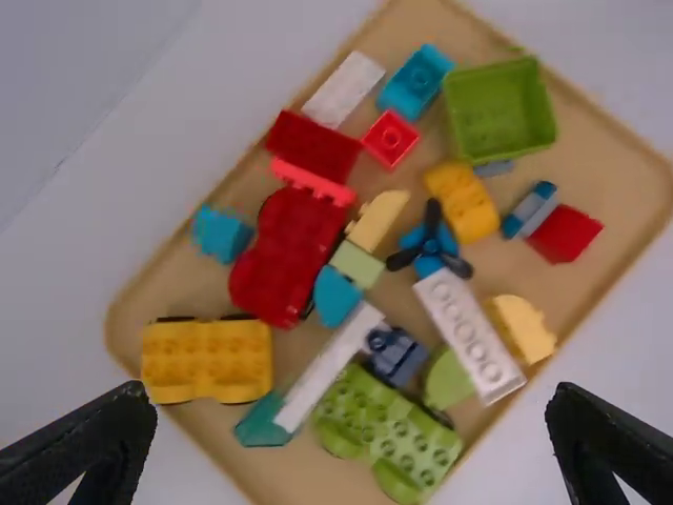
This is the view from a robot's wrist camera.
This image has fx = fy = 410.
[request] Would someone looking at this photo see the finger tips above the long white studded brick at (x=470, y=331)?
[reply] No.
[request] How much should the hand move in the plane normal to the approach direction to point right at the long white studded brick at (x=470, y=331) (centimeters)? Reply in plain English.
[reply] In the gripper's own frame, pointing the fingers straight at the long white studded brick at (x=470, y=331) calls for a shift of 8.7cm right and 10.1cm down.
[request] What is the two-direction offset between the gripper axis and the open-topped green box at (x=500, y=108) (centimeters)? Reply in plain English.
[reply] The in-plane displacement from the gripper axis to the open-topped green box at (x=500, y=108) amounts to 10.5cm right and 4.1cm up.
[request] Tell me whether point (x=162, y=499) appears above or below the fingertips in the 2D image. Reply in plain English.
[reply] In the 2D image, point (x=162, y=499) is below the fingertips.
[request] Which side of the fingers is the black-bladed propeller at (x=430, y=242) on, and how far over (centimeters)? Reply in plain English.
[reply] The off-center distance of the black-bladed propeller at (x=430, y=242) from the gripper centerline is 5.9cm right.
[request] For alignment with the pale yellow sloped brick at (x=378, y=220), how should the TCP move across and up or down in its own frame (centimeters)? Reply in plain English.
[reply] Aligning the claw with the pale yellow sloped brick at (x=378, y=220) in the tool frame takes 2.2cm right and 3.2cm down.
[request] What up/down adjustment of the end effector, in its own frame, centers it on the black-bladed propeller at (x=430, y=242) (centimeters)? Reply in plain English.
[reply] In the end effector's frame, the vertical correction needed to align with the black-bladed propeller at (x=430, y=242) is 4.6cm down.
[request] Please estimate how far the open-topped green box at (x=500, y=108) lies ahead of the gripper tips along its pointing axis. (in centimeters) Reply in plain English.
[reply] Along the gripper's pointing direction, the open-topped green box at (x=500, y=108) lies ahead of the fingertips by 22.3cm.
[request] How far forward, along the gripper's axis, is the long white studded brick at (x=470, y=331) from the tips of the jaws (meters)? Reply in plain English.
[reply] The approach depth from the fingertips to the long white studded brick at (x=470, y=331) is about 0.164m.
